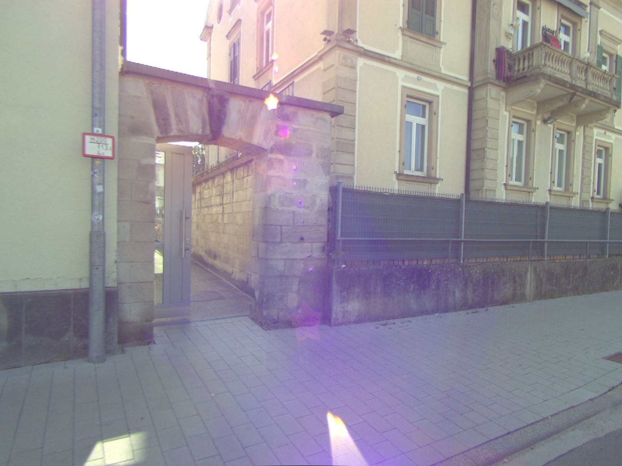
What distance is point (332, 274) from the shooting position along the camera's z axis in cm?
502

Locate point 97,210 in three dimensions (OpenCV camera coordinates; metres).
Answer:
(-2.03, -0.21, 3.61)

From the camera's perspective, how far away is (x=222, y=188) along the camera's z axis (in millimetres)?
7969

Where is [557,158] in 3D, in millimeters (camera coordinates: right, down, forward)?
(8775, -2545, 13785)

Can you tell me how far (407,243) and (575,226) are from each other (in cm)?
507

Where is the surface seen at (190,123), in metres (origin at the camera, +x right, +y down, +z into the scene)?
(-1.34, -1.17, 4.25)

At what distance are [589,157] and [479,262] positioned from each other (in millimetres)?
12346

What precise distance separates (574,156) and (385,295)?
12274mm

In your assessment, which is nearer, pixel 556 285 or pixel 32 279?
pixel 32 279

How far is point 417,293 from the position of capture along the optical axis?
19.2 ft

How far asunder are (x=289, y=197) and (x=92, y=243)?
229 cm

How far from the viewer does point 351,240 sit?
215 inches

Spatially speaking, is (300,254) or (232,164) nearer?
(300,254)

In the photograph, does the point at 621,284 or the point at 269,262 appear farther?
the point at 621,284

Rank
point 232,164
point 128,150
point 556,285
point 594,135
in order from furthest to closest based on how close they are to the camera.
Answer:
point 594,135 > point 556,285 > point 232,164 > point 128,150

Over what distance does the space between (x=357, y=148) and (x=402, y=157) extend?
220 cm

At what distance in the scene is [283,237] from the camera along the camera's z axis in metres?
4.90

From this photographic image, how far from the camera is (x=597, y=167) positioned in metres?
15.9

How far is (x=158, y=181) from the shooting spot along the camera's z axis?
4746 millimetres

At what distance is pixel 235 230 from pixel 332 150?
3207mm

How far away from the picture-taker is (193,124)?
168 inches

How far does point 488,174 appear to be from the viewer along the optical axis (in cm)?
1123

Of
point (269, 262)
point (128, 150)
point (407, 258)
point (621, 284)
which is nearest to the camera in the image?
point (128, 150)
